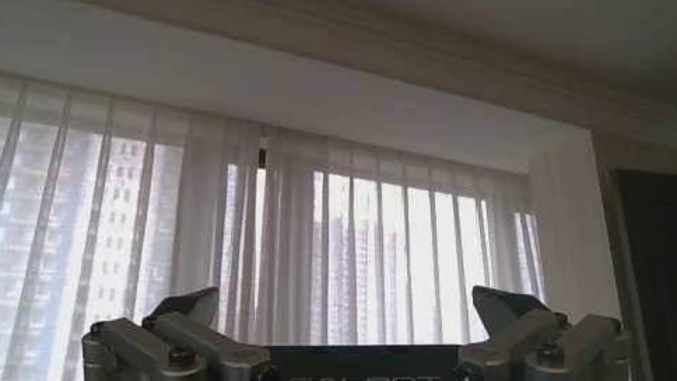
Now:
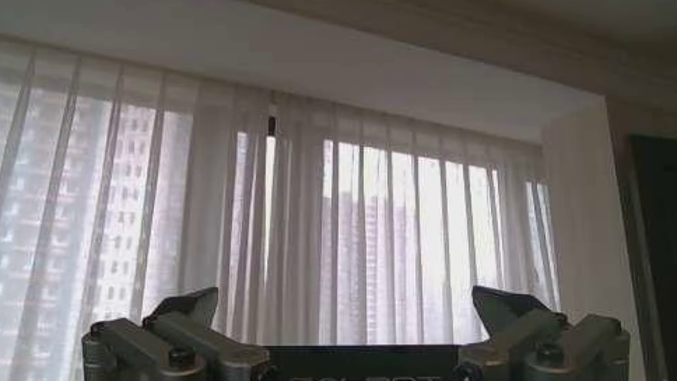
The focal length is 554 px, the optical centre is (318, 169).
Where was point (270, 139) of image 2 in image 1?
[261, 171]
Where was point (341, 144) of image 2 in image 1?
[332, 176]
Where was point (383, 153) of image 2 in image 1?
[373, 184]
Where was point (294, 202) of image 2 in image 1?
[284, 235]
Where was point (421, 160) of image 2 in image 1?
[411, 191]
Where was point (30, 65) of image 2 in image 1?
[20, 98]
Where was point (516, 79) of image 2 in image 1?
[504, 114]
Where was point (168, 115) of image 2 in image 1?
[159, 147]
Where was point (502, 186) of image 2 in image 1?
[491, 218]
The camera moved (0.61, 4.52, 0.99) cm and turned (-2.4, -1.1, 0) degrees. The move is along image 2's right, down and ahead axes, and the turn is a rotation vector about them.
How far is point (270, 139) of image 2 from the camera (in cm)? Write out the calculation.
Match in image 1: (261, 171)
Lens distortion: small
With the camera's turn undone = (261, 171) rotated by (2.4, 1.1, 0) degrees = (272, 148)
Parallax in y = 148 - 139 = 9 px, too small to triangulate
Depth by eye: about 281.8 cm
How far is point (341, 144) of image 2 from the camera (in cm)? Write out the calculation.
Match in image 1: (332, 176)
Lens distortion: small
With the camera's turn undone = (332, 176) rotated by (2.4, 1.1, 0) degrees = (343, 153)
Parallax in y = 153 - 144 = 9 px, too small to triangulate
Depth by eye: about 295.0 cm
